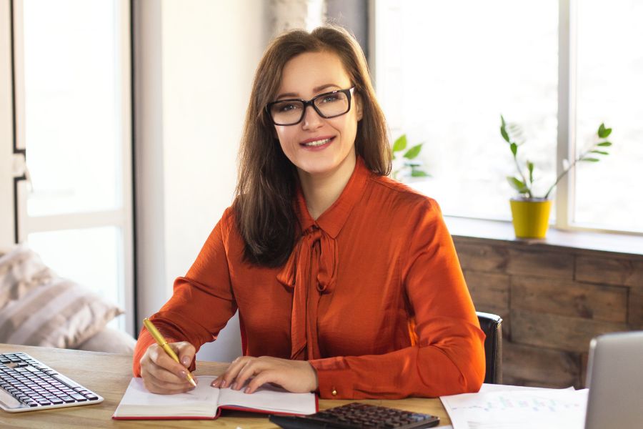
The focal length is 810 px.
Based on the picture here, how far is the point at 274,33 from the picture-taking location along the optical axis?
417 centimetres

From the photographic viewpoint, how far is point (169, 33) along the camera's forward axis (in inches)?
147

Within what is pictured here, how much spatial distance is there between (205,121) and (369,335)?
240 centimetres

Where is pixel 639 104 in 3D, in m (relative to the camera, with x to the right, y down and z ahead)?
(1.41, -0.49, 3.58)

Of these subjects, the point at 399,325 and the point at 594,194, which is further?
the point at 594,194

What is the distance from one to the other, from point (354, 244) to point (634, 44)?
7.62ft

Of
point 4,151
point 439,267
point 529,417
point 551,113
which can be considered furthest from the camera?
point 551,113

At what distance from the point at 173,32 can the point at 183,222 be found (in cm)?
90

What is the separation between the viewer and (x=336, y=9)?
420cm

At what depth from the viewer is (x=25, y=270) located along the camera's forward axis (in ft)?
9.55

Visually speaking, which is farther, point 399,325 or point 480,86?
point 480,86

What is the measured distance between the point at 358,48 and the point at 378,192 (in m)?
0.37

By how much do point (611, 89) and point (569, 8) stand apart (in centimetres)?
42

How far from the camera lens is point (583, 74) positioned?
3.74 m

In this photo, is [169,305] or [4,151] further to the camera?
[4,151]

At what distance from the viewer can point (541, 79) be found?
3.88 m

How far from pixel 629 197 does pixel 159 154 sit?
2.16m

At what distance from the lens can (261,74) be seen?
1913 millimetres

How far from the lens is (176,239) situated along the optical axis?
154 inches

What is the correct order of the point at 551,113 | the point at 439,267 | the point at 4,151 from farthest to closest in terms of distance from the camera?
the point at 551,113
the point at 4,151
the point at 439,267

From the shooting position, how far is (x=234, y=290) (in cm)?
193

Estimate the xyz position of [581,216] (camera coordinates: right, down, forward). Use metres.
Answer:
(1.22, 0.01, 3.80)

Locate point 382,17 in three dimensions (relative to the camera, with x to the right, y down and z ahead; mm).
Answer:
(331, -1066, 4379)
